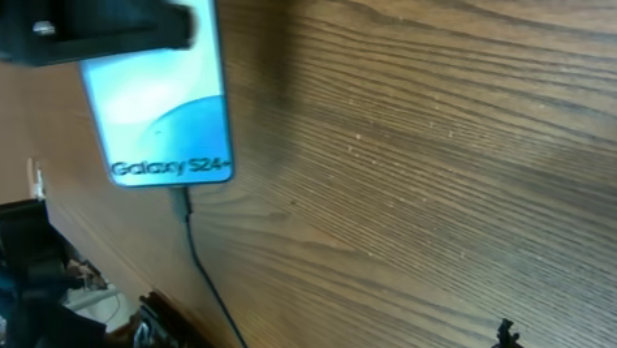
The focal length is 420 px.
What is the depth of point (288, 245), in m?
0.35
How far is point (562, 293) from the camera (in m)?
0.21
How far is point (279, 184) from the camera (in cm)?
33.6
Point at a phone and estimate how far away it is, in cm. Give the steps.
Position in the image: (155, 89)
Endpoints: (87, 88), (221, 73)
Apparent span = √((221 − 87)² + (88 − 73)²) = 135 px
Real span ≈ 7.5 cm
Depth = focal length × real span / apparent span = 420 × 7.5 / 135 = 23.3 cm
